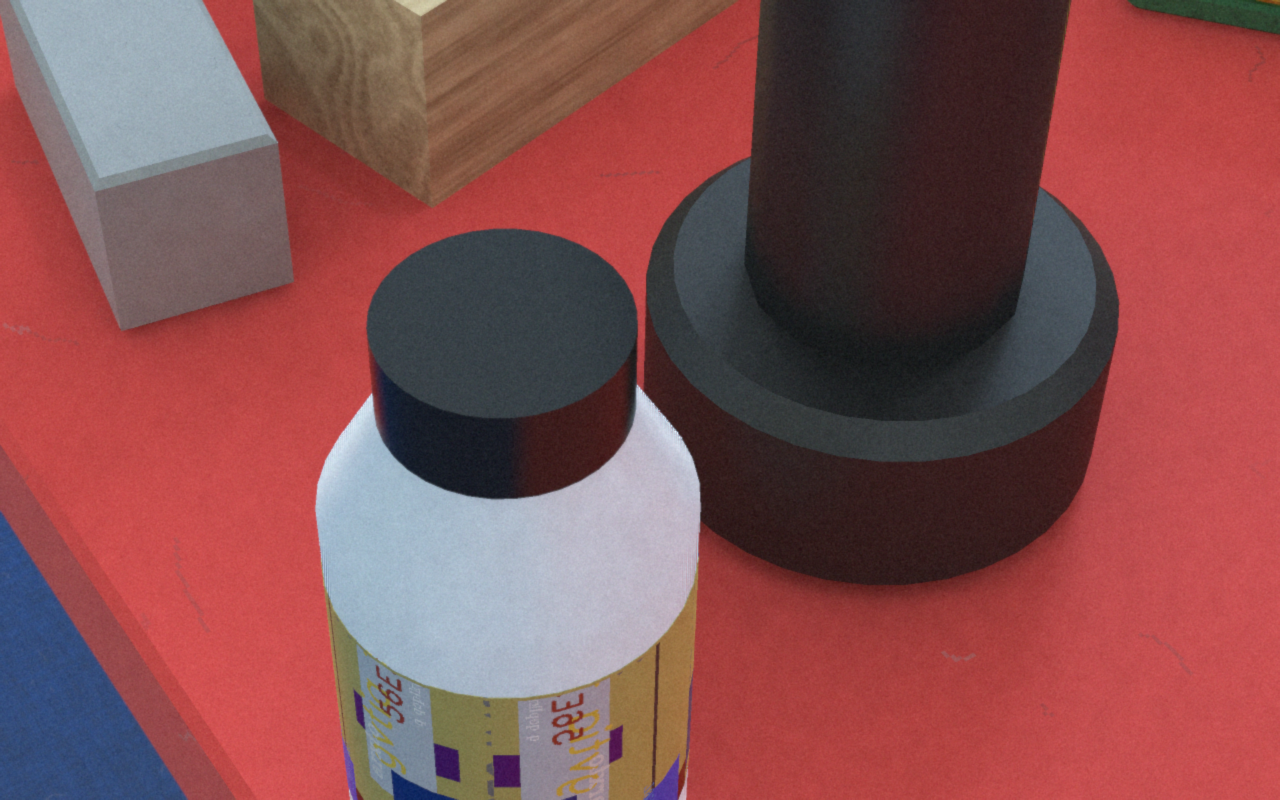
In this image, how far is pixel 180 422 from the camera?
39.4cm

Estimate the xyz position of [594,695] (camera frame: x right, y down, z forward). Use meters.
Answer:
(-0.005, 0.034, 0.291)

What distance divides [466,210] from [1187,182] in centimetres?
12.6

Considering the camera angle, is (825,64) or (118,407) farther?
(118,407)

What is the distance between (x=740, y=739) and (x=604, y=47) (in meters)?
0.146

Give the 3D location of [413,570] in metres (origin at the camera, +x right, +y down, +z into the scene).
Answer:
(-0.025, 0.019, 0.280)

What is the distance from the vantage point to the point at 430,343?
0.272m

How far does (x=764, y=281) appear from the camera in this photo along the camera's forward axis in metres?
0.359

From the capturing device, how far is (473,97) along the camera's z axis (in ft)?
1.385

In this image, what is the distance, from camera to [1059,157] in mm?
442

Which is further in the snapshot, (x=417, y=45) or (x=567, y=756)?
(x=417, y=45)

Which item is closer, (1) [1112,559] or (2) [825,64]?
(2) [825,64]

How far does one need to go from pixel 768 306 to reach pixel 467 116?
0.086m

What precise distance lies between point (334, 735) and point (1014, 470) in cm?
10.4

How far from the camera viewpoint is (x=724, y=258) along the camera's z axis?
0.371 metres

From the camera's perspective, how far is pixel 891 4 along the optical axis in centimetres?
31.0

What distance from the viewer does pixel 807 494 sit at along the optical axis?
0.356 m
